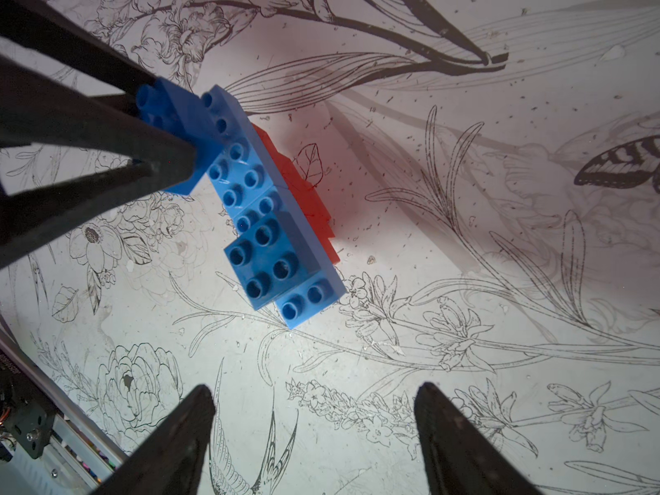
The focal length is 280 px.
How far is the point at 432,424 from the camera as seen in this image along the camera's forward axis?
0.282 ft

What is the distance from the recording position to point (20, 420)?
32.6 centimetres

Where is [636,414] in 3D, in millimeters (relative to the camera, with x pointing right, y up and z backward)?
(172, -87, -168)

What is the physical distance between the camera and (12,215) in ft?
0.26

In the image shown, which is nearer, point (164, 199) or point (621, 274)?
point (621, 274)

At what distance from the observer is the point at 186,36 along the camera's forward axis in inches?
9.61

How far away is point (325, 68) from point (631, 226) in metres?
0.21

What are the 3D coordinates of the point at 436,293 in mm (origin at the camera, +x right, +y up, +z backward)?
(72, -29, -195)

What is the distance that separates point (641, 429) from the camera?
0.17 meters

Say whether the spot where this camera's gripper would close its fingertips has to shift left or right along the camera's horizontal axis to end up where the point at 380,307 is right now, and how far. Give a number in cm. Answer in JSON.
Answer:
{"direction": "right", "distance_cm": 4.2}

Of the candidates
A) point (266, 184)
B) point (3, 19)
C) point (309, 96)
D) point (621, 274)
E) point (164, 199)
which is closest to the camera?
point (3, 19)

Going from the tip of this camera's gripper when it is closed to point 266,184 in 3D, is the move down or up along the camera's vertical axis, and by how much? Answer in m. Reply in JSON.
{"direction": "up", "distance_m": 0.078}

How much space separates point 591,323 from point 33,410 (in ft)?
1.81

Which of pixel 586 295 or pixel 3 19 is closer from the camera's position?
pixel 3 19

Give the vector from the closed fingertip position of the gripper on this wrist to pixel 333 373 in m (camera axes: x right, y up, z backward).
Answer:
(0.007, -0.043, -0.122)

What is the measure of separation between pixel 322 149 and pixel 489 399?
197 mm

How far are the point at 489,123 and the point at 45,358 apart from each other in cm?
51.8

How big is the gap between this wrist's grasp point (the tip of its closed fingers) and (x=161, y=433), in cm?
4.7

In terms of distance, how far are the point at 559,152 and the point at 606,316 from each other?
0.302 ft

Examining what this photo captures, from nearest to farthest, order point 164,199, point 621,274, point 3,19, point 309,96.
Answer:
point 3,19
point 621,274
point 309,96
point 164,199

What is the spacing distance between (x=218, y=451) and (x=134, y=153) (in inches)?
10.50

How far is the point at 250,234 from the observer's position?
122 millimetres

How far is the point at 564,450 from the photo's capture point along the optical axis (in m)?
0.18

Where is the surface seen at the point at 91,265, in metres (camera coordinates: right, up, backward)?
(-0.267, -0.019, -0.294)

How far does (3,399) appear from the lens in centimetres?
32.8

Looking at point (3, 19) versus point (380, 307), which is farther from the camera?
point (380, 307)

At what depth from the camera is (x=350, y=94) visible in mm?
205
